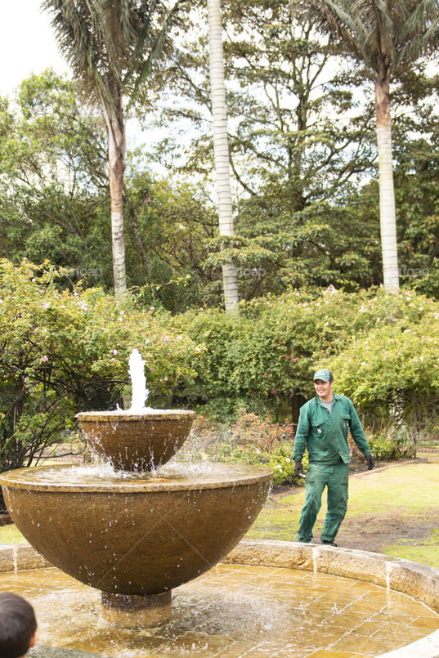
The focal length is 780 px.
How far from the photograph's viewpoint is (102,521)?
14.3 ft

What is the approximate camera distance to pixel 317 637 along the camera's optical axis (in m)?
4.83

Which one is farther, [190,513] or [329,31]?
[329,31]

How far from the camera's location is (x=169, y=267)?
87.8ft

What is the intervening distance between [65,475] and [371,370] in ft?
35.6

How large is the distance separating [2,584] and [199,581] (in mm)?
1662

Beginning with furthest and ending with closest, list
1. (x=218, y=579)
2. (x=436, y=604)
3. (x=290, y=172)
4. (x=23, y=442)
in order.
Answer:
(x=290, y=172)
(x=23, y=442)
(x=218, y=579)
(x=436, y=604)

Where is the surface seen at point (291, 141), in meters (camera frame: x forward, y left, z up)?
(24.77, -2.22, 5.81)

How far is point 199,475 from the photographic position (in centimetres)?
520

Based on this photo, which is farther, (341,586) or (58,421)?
(58,421)

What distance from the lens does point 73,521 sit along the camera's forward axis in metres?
4.40

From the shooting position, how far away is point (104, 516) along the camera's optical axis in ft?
14.2

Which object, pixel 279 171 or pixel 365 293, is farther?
pixel 279 171

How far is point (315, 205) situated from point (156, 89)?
7449 millimetres

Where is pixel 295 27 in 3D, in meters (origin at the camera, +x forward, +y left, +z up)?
(25.94, -2.42, 9.66)

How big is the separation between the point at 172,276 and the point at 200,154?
419 centimetres

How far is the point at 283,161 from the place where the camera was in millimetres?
26312

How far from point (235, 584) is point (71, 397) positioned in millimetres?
5659

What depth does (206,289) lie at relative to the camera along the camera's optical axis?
79.1 ft

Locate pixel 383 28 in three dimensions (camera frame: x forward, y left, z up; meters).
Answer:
(19.61, -3.94, 7.25)

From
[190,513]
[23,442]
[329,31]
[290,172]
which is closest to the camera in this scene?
[190,513]

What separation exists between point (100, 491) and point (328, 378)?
311 cm

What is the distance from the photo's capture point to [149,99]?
26.8m
